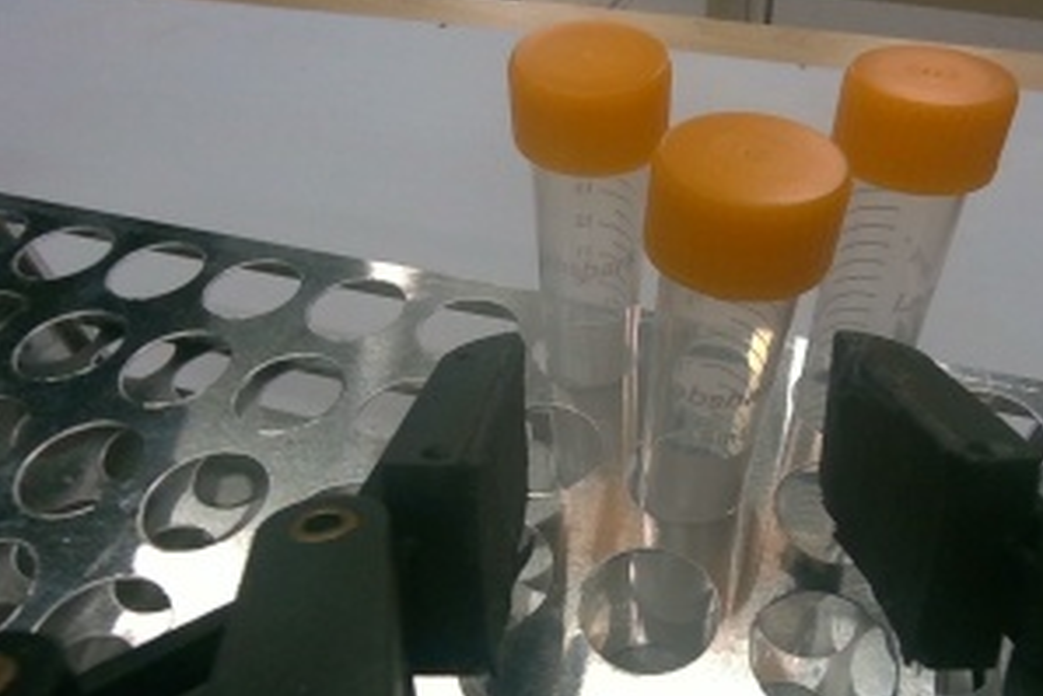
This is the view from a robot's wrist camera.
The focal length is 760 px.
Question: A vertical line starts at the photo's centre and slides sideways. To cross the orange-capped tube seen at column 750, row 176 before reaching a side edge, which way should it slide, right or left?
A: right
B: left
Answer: A

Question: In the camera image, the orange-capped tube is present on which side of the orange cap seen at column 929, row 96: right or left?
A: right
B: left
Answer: B

